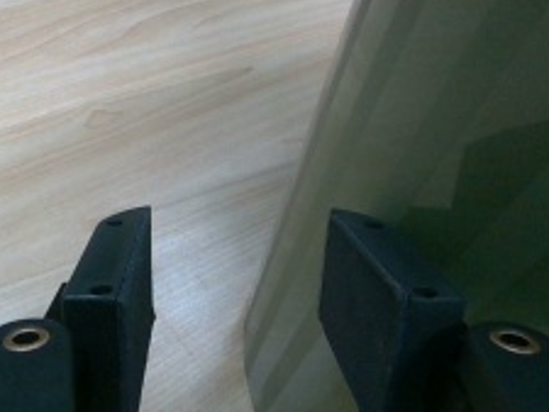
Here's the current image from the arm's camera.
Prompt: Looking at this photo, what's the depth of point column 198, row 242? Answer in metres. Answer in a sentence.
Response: Point column 198, row 242 lies at roughly 0.230 metres from the camera.

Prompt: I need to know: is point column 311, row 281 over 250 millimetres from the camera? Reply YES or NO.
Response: NO.

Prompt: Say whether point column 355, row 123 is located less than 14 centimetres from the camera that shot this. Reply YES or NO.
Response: YES.

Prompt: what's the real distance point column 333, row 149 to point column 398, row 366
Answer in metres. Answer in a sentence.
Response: Taking depth into account, point column 333, row 149 and point column 398, row 366 are 0.054 metres apart.

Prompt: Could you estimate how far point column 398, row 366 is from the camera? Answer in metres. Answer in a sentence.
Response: Measured from the camera, point column 398, row 366 is 0.080 metres away.

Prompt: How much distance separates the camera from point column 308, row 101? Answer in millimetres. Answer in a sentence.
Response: Looking through the camera, point column 308, row 101 is about 319 millimetres away.

